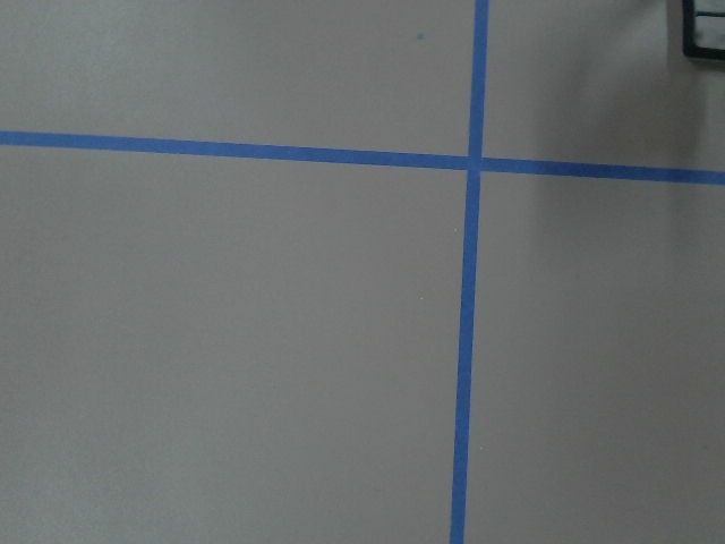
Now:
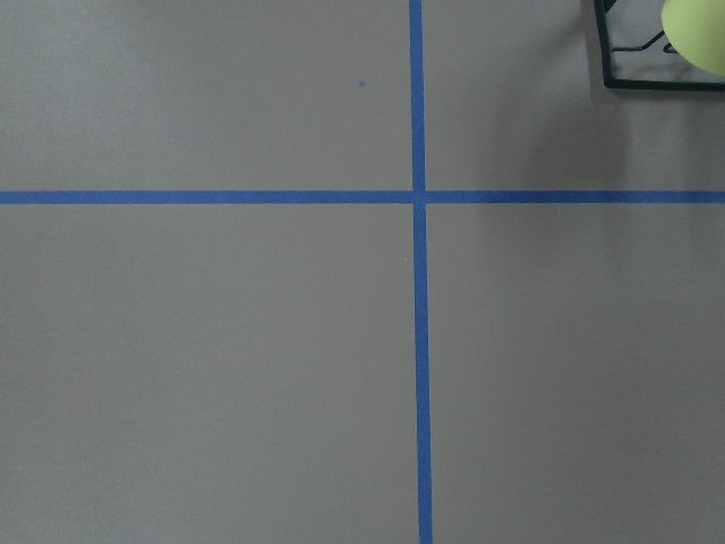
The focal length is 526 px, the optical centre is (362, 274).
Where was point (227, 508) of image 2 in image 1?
[255, 476]
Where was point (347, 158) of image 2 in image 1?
[399, 116]
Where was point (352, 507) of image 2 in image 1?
[384, 483]
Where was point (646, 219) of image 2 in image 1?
[715, 202]
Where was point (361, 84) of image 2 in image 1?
[420, 37]
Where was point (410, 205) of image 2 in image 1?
[464, 172]
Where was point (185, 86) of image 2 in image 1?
[229, 29]
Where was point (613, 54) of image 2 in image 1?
[696, 19]
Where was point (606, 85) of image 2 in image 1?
[685, 53]
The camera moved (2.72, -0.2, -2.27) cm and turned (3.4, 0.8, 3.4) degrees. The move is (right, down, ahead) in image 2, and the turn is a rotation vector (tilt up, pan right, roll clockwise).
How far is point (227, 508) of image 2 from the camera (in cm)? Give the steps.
Same point in image 1: (255, 476)
Lens distortion: small
Corrected for the turn = (255, 476) rotated by (-3.4, -0.8, -3.4) degrees = (258, 520)
Parallax in x = 258 − 227 = 31 px
Pixels from centre = 258 − 362 = -104 px
Depth = (focal length × move right − pixels from centre × move ahead) ÷ parallax = (526 × 2.72 − (-104) × (-2.27)) ÷ 31 = (1430.72 − 236.08) ÷ 31 = 1194.64 ÷ 31 = 38.5 cm
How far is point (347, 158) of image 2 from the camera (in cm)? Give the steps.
Same point in image 1: (399, 116)
Lens distortion: small
Corrected for the turn = (399, 116) rotated by (-3.4, -0.8, -3.4) degrees = (383, 148)
Parallax in x = 383 − 347 = 36 px
Pixels from centre = 383 − 362 = 21 px
Depth = (focal length × move right − pixels from centre × move ahead) ÷ parallax = (526 × 2.72 − 21 × (-2.27)) ÷ 36 = (1430.72 − (-47.67)) ÷ 36 = 1478.39 ÷ 36 = 41.1 cm
